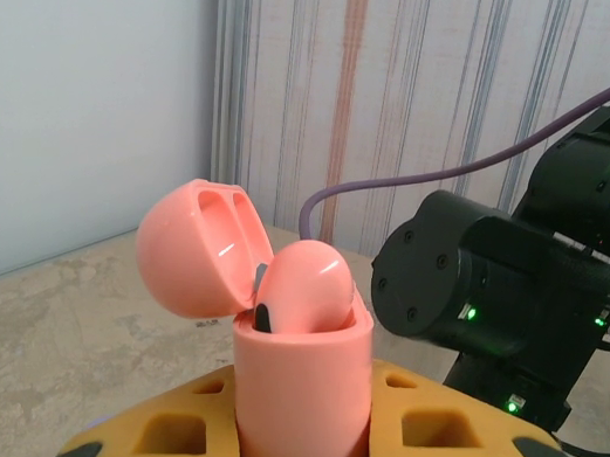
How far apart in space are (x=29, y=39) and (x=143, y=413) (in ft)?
2.365

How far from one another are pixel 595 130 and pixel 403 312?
147 mm

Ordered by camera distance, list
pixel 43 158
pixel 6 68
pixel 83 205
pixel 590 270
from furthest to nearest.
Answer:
pixel 83 205 → pixel 43 158 → pixel 6 68 → pixel 590 270

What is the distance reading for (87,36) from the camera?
0.692 metres

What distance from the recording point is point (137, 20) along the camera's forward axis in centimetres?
75.8

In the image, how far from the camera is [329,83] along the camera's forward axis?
809 millimetres

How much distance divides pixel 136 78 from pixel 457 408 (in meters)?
0.843

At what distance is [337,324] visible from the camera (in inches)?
2.69

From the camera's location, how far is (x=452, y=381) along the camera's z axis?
0.261 m

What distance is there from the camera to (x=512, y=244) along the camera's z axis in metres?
0.199

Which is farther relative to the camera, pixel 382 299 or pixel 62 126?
pixel 62 126

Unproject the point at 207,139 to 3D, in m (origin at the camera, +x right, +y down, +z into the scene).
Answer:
(-0.214, -0.196, 0.998)

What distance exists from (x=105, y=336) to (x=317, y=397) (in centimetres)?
50.7

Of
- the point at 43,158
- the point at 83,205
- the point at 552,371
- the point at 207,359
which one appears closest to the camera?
the point at 552,371

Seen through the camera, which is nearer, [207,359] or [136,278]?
[207,359]

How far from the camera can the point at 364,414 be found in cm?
6.6

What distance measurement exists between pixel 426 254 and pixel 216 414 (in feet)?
0.510

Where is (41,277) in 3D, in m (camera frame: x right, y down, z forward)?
(-0.352, 0.066, 0.601)

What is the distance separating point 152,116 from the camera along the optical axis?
33.44 inches

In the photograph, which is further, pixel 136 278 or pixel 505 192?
pixel 505 192

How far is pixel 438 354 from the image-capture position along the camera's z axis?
53.9 cm

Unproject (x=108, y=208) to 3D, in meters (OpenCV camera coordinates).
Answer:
(-0.359, -0.036, 0.825)

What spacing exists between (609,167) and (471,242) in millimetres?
89
